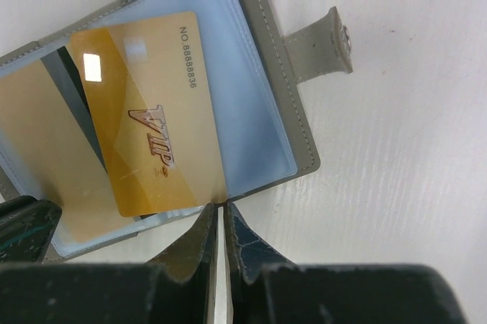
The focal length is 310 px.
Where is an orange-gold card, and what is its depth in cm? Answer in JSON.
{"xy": [138, 57], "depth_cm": 13.3}
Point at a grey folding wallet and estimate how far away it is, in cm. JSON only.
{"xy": [295, 57], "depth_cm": 14.4}
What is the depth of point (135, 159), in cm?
14.5
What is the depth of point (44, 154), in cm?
15.0
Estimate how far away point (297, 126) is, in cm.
15.1
